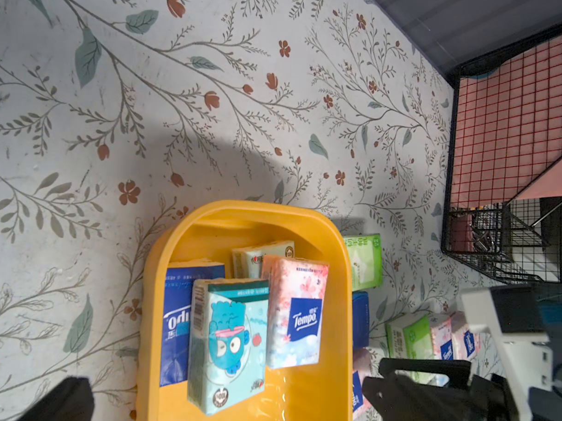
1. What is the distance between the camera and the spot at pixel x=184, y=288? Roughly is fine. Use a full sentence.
Looking through the camera, the spot at pixel x=184, y=288 is about 20cm away.
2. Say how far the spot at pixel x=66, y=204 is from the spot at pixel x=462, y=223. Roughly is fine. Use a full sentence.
The Euclidean distance from the spot at pixel x=66, y=204 to the spot at pixel x=462, y=223 measures 50cm.
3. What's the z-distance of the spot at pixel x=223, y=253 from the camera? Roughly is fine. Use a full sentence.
The camera sees the spot at pixel x=223, y=253 at a depth of 25cm.
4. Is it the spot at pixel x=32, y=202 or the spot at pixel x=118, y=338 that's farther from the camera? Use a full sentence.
Between the spot at pixel x=32, y=202 and the spot at pixel x=118, y=338, the object deeper in the scene is the spot at pixel x=118, y=338.
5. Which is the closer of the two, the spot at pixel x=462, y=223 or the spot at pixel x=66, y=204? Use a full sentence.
Of the spot at pixel x=462, y=223 and the spot at pixel x=66, y=204, the camera is closer to the spot at pixel x=66, y=204.
